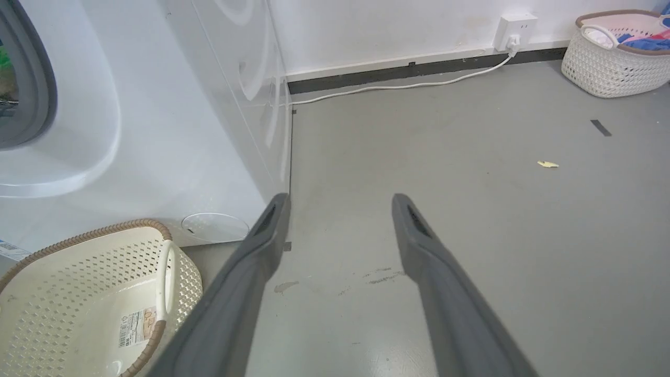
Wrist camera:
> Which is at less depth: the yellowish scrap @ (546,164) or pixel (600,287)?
pixel (600,287)
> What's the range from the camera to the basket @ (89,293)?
around 19.8 inches
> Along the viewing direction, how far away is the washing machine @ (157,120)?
around 11.9 inches
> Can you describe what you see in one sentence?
My open gripper is over a grey floor, with a white front-loading washing machine and an empty cream basket on the left, and a wall socket with a white cable and another basket holding colourful items by the far wall.
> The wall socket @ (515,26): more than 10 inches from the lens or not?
yep
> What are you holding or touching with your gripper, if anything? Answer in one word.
Nothing
